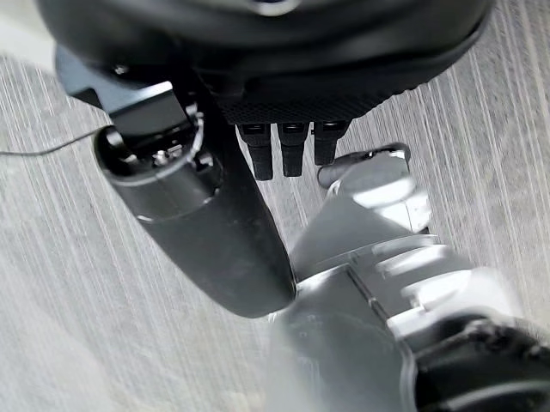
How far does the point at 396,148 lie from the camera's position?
1.799 ft

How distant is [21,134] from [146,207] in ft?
3.362

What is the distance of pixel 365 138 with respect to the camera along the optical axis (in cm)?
56.4

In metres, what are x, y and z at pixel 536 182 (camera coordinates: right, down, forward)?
(0.523, -0.063, 0.510)

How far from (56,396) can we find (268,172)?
1182mm

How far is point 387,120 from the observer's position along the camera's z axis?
551mm

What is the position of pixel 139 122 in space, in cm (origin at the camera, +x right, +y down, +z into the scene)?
(-2.7, -1.9, 5.3)

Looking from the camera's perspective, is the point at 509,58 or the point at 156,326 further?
the point at 156,326

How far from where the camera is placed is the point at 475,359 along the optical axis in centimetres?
9.5

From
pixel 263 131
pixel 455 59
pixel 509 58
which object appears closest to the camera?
pixel 455 59

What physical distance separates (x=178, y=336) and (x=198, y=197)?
0.783 meters

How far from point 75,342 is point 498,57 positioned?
1313mm

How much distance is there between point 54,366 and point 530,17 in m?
1.540

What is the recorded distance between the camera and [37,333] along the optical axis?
83.6 cm

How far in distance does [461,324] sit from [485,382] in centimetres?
2.6

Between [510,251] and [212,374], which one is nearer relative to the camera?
[510,251]

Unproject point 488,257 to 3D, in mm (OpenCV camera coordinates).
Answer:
(450, 92, 542)

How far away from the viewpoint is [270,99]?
6.3 cm

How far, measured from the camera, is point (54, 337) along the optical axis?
0.820 meters

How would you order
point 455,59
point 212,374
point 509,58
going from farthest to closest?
point 212,374
point 509,58
point 455,59

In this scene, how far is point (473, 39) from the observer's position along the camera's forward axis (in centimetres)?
5.2

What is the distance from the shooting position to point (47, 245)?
0.787 meters

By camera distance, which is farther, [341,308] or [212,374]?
[212,374]
